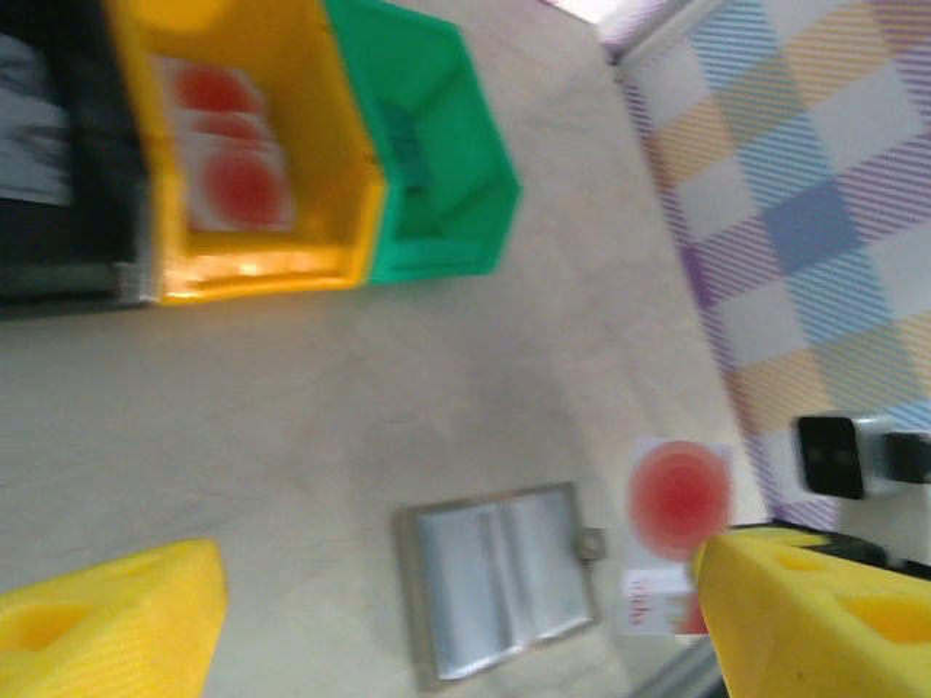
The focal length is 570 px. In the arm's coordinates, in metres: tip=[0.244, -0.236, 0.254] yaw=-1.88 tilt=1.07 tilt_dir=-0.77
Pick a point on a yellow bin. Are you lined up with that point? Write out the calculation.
Yellow bin: pixel (282, 42)
Going straight down, the gripper lands at: (132, 607)
Error right in the picture ~ 0.001 m
Error up in the picture ~ 0.325 m
Picture right, in the arm's axes = (cos(yaw), sin(yaw)) = (cos(-1.88), sin(-1.88)) = (-0.304, -0.953)
Picture up, in the arm's axes = (-sin(yaw), cos(yaw)) = (0.953, -0.304)
Move = error right * picture right + error up * picture up = 0.001 * (-0.304, -0.953) + 0.325 * (0.953, -0.304) = (0.309, -0.100) m
Goal = tip + move = (0.244, -0.236) + (0.309, -0.100) = (0.553, -0.336) m
Length of the move = sqrt(0.309**2 + (-0.100)**2) = 0.325 m
Lined up (within 0.02 m)? 0.325 >= 0.02, so no
